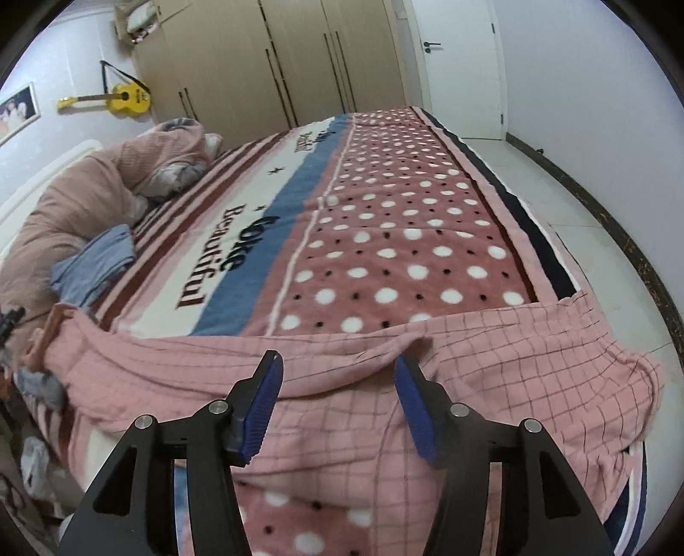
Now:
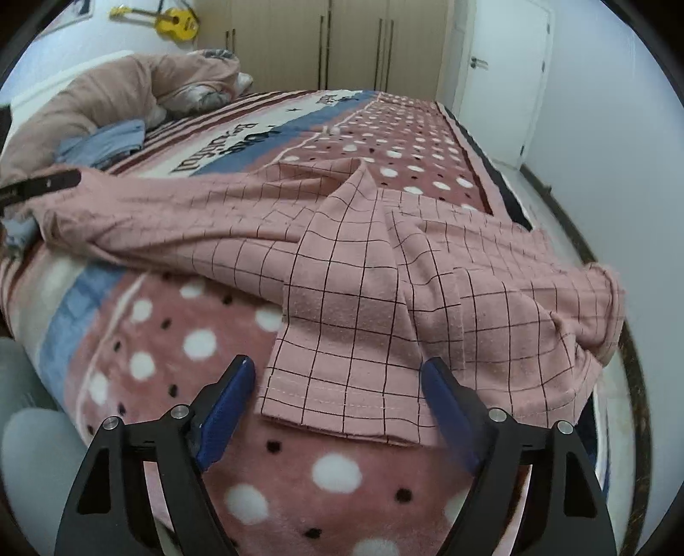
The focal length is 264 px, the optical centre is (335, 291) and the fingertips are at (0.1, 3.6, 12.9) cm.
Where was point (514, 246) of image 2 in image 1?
[565, 348]
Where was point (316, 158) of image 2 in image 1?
[333, 272]
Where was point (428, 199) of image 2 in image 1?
[473, 315]
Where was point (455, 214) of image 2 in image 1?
[505, 329]
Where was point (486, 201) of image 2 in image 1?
[524, 271]
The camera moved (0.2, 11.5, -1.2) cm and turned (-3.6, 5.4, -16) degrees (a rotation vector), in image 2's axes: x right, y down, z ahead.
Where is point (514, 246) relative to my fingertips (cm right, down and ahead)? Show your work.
Match in image 1: (565, 348)
Lens distortion: too large to triangulate
Depth by eye: about 17.6 cm
Right of the camera: about 14.5 cm
Down from the camera: about -3.6 cm
Offset = (right, down, depth) - fingertips = (14.5, -3.6, 17.6) - (0.1, 3.6, 12.9) = (14.4, -7.2, 4.7) cm
Would closing now pinch that exact spot? no
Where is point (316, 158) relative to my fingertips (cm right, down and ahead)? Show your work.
Match in image 1: (333, 272)
Lens distortion: too large to triangulate
Depth by eye: about 28.7 cm
Right of the camera: about -2.2 cm
Down from the camera: about -16.0 cm
Offset = (right, down, depth) - fingertips = (-2.2, -16.0, 28.7) - (0.1, 3.6, 12.9) = (-2.3, -19.6, 15.8) cm
Would closing now pinch that exact spot? no
